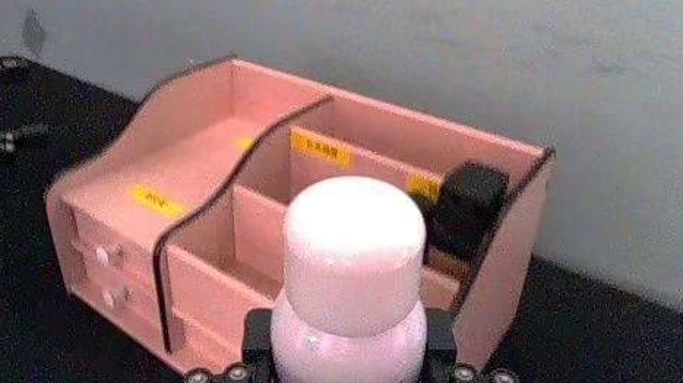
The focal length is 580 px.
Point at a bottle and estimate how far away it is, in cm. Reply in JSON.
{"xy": [347, 316], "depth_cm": 12.8}
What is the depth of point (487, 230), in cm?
30.0
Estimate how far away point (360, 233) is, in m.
0.125
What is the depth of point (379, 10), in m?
0.501
